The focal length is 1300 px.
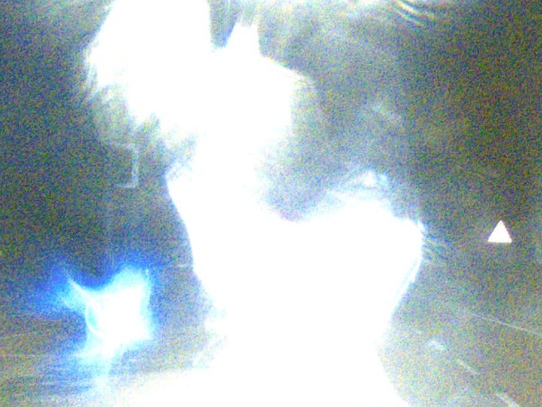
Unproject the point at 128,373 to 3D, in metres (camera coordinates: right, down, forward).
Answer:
(-2.18, 2.51, 20.47)

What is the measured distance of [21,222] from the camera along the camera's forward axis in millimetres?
20504

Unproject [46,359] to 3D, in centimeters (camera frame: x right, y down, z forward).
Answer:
(-341, 229, 2043)

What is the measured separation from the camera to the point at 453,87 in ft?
152

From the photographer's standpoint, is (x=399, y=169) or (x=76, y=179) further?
(x=399, y=169)

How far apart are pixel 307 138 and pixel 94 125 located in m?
8.47

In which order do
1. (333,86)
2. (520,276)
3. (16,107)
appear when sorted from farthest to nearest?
1. (520,276)
2. (333,86)
3. (16,107)

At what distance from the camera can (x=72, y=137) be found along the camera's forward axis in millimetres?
20603

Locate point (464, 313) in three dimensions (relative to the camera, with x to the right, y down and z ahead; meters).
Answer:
(6.89, 3.76, 46.14)

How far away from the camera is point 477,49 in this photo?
4610 centimetres

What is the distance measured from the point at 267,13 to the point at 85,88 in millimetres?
8649

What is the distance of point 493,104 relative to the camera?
4608 centimetres

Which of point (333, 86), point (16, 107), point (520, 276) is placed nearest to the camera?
point (16, 107)

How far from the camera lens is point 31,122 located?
20.5m

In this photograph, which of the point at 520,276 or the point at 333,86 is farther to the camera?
the point at 520,276

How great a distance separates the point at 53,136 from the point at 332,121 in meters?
9.11

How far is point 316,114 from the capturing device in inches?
1121

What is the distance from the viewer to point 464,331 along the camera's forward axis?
46085mm

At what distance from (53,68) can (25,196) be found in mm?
1904

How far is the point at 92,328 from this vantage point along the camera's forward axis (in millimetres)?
20555

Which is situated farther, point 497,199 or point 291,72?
point 497,199

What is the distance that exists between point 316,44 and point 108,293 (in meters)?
9.71

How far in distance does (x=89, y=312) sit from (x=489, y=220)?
90.9 feet
